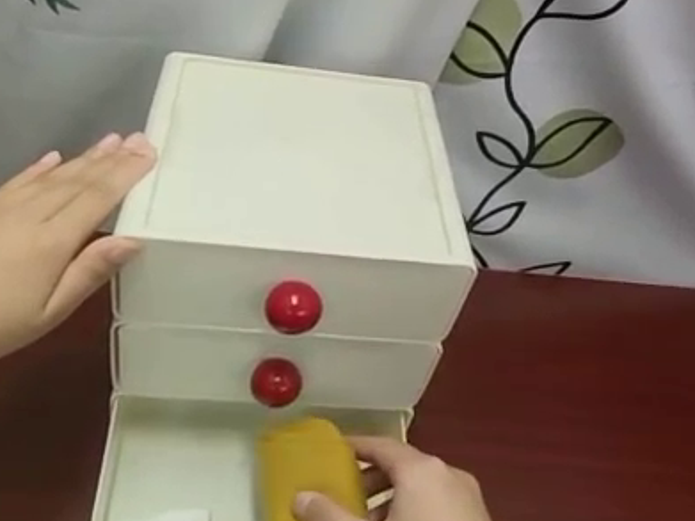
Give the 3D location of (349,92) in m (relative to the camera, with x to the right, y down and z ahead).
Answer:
(0.001, -0.125, 0.539)

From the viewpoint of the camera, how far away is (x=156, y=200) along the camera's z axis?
0.428 metres

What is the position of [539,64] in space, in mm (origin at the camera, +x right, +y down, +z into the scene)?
(149, -168, 620)

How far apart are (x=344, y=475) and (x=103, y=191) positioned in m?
0.212

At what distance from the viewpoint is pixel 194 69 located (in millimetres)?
527

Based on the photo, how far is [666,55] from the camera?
597 millimetres

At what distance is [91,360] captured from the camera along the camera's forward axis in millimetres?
547

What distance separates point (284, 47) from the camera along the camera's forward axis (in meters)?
0.567

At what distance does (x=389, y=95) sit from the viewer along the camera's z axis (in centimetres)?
54.5

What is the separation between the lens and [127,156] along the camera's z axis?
1.455 ft

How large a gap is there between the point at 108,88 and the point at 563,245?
424 millimetres

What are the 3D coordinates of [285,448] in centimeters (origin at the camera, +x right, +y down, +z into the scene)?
(-3.5, 11.4, 46.4)

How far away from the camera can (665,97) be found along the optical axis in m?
0.625

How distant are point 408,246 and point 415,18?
213 millimetres

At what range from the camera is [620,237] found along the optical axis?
73.9cm
